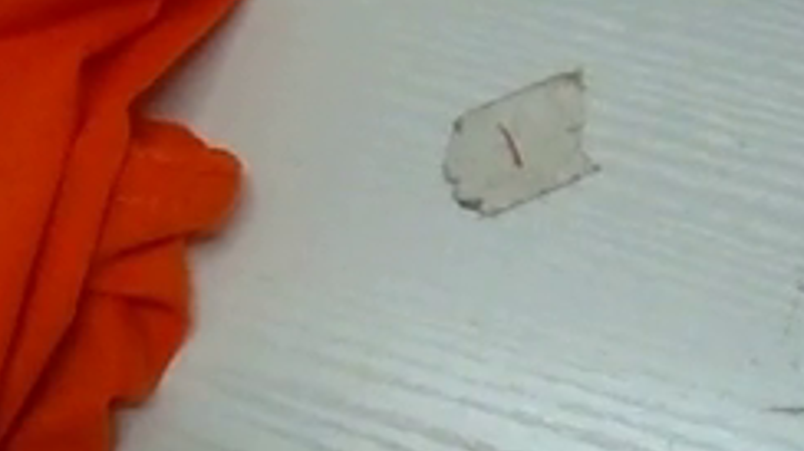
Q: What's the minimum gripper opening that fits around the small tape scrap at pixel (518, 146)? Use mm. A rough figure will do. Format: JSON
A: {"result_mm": 27}
